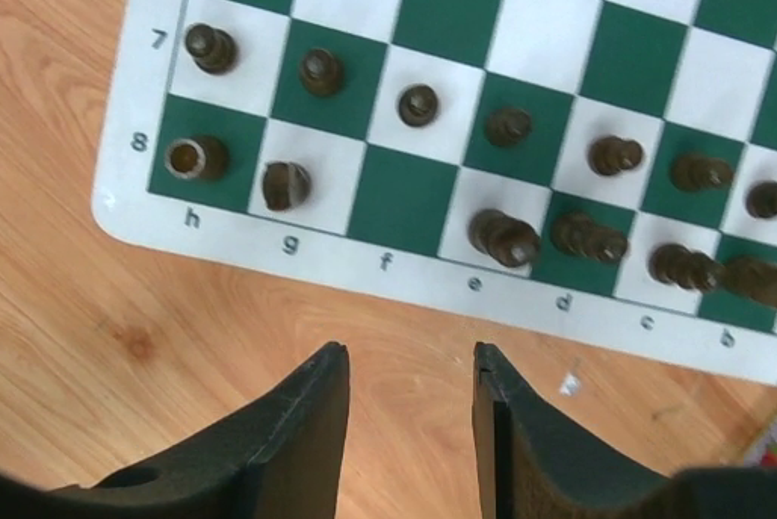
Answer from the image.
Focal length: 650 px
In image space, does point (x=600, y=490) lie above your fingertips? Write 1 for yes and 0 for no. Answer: 0
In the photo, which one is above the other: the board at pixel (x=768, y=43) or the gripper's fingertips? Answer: the board at pixel (x=768, y=43)
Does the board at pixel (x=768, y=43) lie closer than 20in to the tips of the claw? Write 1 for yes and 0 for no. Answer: 1
